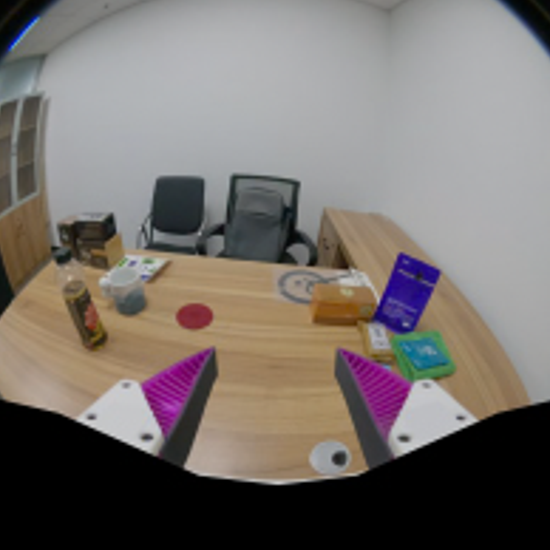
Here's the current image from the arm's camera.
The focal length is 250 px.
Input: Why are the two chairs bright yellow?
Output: The two chairs are not yellow; they are black or dark grey.
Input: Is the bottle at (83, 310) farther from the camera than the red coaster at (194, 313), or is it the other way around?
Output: The red coaster
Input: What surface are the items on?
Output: A light wooden table
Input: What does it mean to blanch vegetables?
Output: Boil briefly, then chill in ice water
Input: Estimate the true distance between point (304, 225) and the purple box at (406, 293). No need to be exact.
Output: ~5 feet
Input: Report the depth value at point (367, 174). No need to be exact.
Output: ~6 feet
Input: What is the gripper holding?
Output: The gripper isn't holding anything; its jaws are open and empty.
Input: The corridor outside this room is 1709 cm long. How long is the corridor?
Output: The corridor is 1709 cm long.
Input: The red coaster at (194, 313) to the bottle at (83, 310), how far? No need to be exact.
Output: ~1 foot
